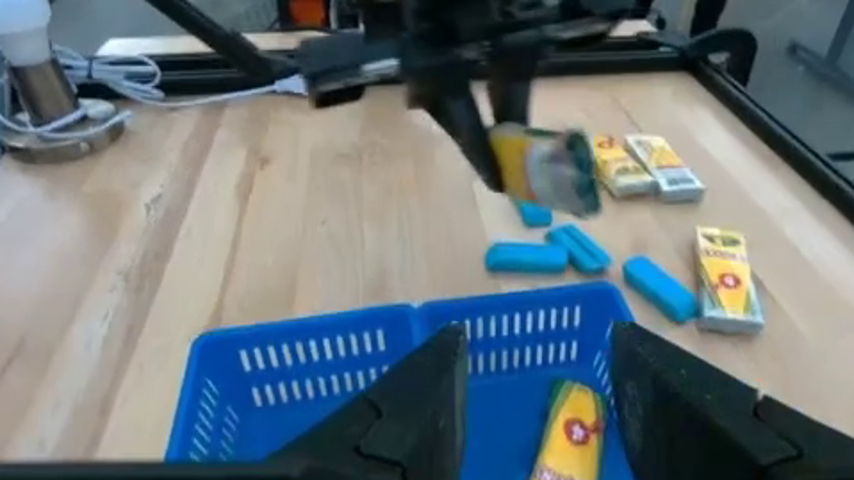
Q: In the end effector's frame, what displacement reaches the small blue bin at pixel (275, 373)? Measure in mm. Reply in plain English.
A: 123 millimeters to the left, 120 millimeters down and 172 millimeters forward in the hand's frame.
